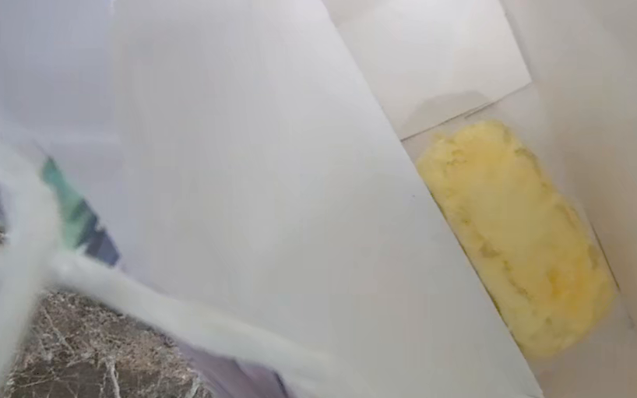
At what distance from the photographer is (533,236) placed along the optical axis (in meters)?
0.187

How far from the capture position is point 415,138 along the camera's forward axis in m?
0.201

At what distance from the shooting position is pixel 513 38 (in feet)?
0.664

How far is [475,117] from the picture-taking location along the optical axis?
200 millimetres

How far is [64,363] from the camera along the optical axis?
0.264 m

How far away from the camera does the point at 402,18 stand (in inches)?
8.05

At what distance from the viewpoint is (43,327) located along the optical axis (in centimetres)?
26.7

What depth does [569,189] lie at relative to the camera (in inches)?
7.60

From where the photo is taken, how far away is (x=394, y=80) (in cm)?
20.3

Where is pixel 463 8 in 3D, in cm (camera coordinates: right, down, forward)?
(5.6, -6.7, 20.4)
